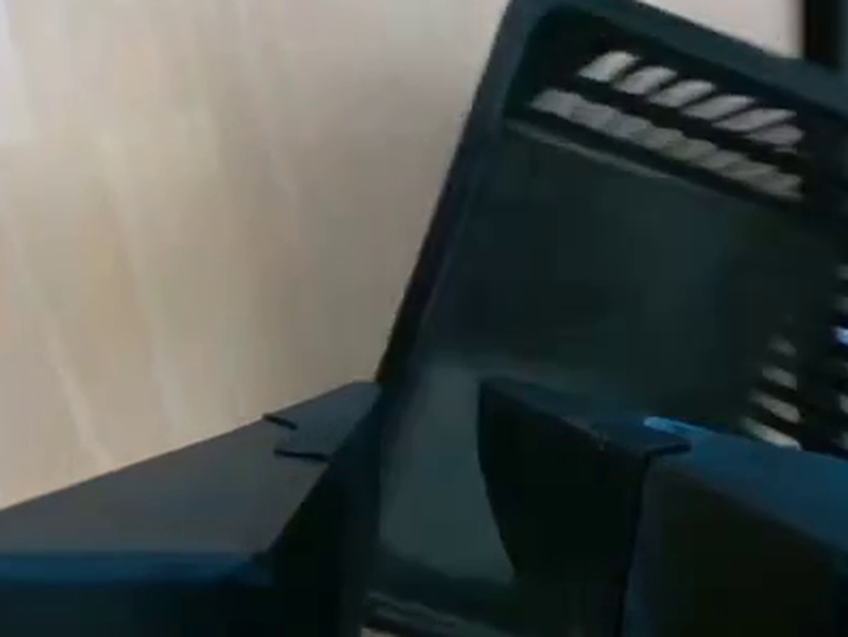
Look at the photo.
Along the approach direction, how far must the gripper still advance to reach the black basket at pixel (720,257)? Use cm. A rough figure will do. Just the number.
10
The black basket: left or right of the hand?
right
